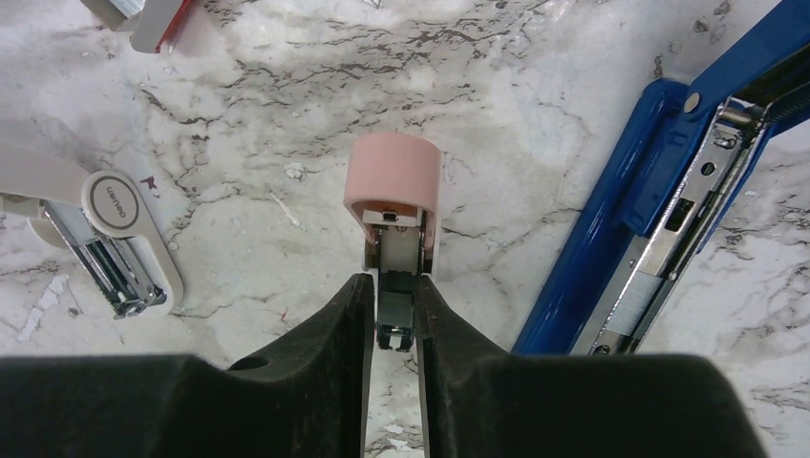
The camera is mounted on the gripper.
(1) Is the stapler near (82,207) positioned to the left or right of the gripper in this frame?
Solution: left
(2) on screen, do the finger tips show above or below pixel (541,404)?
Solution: above
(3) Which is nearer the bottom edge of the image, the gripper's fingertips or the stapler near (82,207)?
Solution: the gripper's fingertips
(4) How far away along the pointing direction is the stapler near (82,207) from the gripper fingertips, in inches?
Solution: 0.7 in
